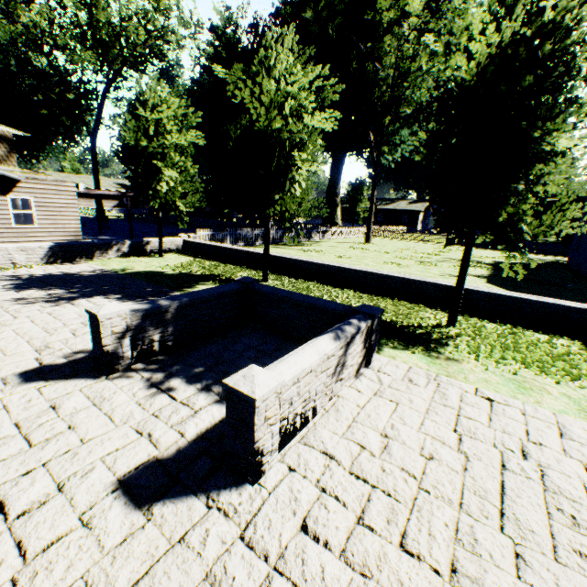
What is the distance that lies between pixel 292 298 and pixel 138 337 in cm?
296

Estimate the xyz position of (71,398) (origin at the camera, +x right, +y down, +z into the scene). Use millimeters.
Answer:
(-3104, 1472, 4113)

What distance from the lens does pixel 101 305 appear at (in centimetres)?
456

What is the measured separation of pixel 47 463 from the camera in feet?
10.1

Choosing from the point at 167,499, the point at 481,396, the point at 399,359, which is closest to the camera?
the point at 167,499

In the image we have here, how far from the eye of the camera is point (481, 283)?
13.8 metres

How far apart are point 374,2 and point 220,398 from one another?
35414 millimetres

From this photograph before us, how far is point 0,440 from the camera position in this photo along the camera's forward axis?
3.34 metres

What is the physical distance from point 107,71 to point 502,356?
147 ft

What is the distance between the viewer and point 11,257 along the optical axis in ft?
36.5

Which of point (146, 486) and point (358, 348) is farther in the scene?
point (358, 348)

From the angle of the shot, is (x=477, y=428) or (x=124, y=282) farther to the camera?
(x=124, y=282)

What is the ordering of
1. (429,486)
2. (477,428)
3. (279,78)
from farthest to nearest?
(279,78) → (477,428) → (429,486)

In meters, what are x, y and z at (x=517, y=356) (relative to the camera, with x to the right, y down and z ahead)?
(4.78, 1.34, 6.25)

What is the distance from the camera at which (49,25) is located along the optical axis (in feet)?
82.9

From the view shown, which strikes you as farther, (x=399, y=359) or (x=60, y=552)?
(x=399, y=359)

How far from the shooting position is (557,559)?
2.51 m

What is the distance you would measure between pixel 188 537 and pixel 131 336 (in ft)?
10.8

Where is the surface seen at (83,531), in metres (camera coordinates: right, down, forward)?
(-1.78, 2.02, 2.49)

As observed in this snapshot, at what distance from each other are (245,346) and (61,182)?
17.8 m

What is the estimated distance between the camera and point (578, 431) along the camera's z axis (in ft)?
13.5

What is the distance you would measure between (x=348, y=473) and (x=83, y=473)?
2753 mm

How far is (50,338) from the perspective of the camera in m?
5.77
